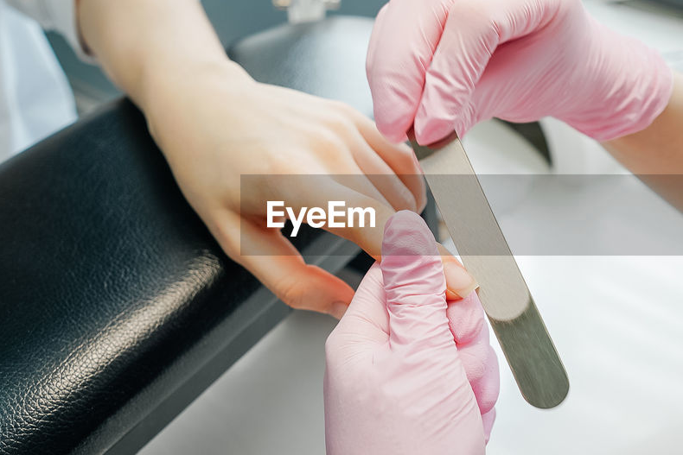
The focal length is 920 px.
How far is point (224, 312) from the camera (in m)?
0.527
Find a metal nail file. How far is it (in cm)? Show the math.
Position in the image: (494, 273)
Opposite edges: (412, 131), (556, 405)
Apparent span = √((556 − 412)² + (405 − 131)²) = 310 px
Physical span ≈ 15.2 cm
Distance from the camera = focal length × physical span / apparent span = 920 × 15.2 / 310 = 45.1 cm
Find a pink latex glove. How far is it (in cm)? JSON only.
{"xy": [407, 417], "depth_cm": 44.2}
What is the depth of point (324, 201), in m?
0.524
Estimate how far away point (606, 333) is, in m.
0.637
